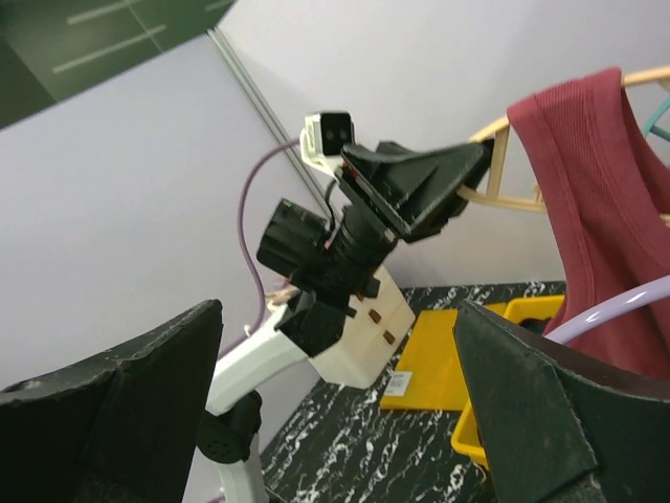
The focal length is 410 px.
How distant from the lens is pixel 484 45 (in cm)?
74.1

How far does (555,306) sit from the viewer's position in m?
0.830

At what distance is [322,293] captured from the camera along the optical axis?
423 mm

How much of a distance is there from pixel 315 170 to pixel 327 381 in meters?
0.609

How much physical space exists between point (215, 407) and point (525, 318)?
0.667 m

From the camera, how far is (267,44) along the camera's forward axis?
1033 millimetres

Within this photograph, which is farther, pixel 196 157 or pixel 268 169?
pixel 268 169

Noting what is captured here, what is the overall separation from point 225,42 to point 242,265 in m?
0.605

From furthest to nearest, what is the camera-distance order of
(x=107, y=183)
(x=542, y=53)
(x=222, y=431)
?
(x=107, y=183)
(x=542, y=53)
(x=222, y=431)

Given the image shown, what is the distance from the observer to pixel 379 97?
93.8cm

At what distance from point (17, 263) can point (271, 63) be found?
74.0cm

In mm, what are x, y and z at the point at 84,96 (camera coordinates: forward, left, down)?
(906, 570, -355)

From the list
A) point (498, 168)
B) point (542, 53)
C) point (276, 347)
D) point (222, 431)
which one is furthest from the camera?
point (542, 53)

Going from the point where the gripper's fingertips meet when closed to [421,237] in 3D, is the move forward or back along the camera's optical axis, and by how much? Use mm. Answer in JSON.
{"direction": "forward", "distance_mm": 186}

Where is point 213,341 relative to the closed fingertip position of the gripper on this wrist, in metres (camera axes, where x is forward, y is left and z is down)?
(-0.009, 0.041, 0.010)

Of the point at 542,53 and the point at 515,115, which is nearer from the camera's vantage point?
the point at 515,115

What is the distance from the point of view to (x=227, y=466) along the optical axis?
580 mm

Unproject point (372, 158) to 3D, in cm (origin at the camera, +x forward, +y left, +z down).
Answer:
(33.4, -2.7, -7.9)

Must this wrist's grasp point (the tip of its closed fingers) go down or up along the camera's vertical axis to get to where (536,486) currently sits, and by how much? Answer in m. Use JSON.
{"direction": "down", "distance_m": 0.030}

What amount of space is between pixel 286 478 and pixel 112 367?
967 mm

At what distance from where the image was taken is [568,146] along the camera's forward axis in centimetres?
25.8

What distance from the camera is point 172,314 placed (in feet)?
3.186

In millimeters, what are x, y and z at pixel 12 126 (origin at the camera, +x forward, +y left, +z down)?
(824, 665, -263)

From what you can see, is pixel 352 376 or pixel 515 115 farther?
pixel 352 376

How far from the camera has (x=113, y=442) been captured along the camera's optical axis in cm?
8.0

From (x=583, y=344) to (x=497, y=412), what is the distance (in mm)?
206

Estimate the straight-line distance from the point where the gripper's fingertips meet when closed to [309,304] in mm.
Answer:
280
